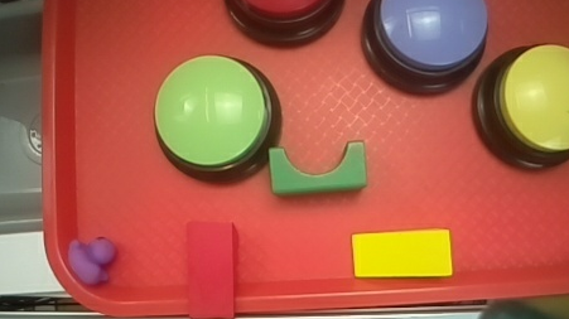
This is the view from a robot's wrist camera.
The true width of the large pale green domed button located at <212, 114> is 7.4 cm.
